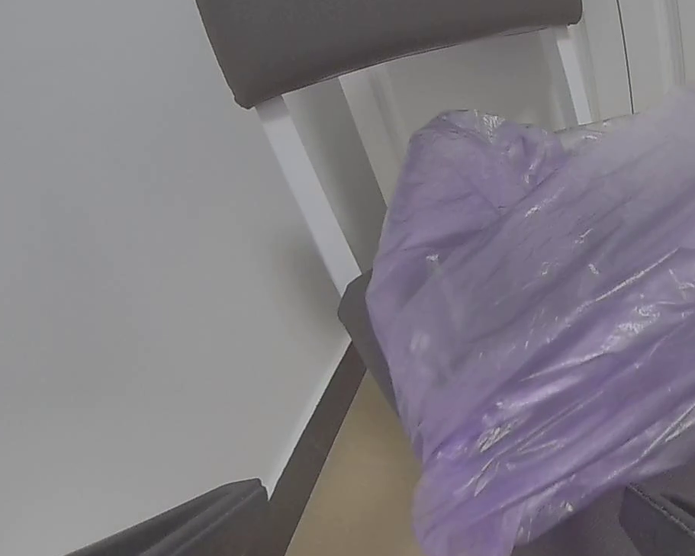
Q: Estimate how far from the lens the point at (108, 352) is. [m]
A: 0.458 m
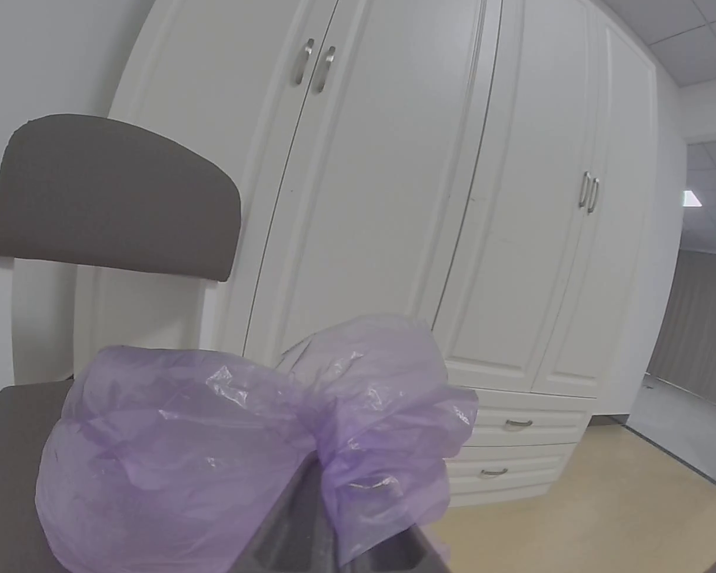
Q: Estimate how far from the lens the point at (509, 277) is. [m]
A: 0.718 m
